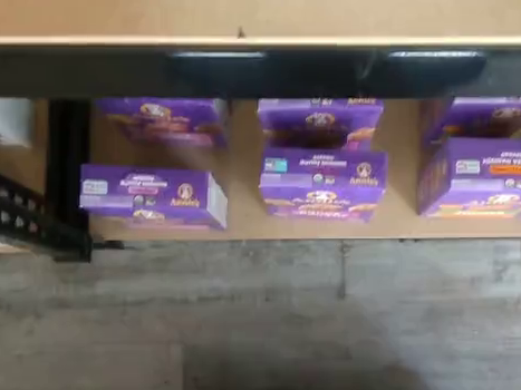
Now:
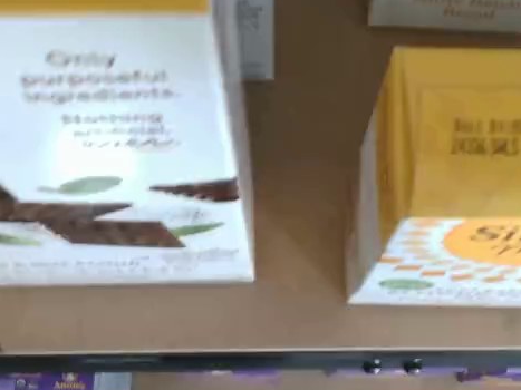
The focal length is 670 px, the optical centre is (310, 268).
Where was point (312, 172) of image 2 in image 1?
out of view
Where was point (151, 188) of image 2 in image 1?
out of view
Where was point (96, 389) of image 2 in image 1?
[209, 207]
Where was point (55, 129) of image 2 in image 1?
out of view
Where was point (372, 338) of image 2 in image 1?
out of view
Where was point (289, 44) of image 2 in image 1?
out of view
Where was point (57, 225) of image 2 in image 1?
out of view
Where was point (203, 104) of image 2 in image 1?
out of view
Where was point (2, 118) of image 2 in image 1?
out of view
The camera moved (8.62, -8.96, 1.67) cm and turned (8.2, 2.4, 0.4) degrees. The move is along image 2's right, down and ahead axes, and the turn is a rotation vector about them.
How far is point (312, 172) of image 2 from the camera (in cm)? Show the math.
Match in image 1: out of view, so can't triangulate
Depth ~ 29.8 cm
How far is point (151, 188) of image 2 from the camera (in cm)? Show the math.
Match in image 1: out of view, so can't triangulate
Depth ~ 16.4 cm
